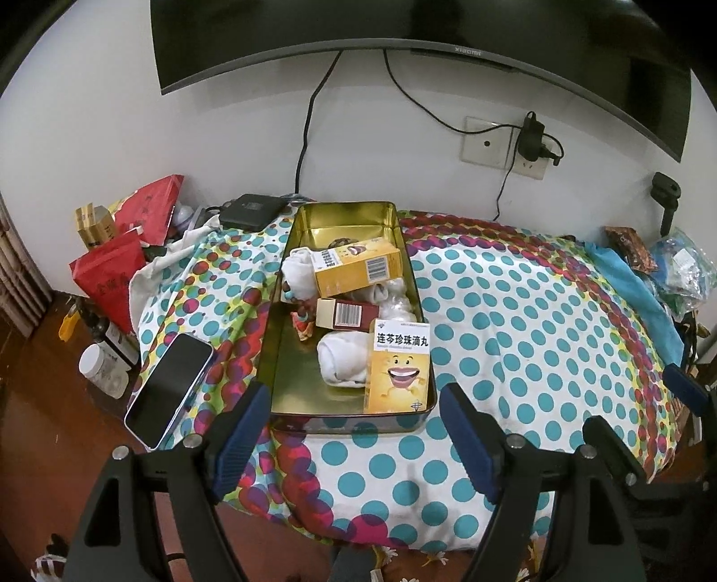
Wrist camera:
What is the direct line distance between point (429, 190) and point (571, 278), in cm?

roughly 30.8 cm

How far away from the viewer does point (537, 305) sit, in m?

roughly 0.338 m

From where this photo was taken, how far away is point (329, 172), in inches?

roughly 18.6 in

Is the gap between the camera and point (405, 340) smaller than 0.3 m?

yes

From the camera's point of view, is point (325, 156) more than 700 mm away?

no

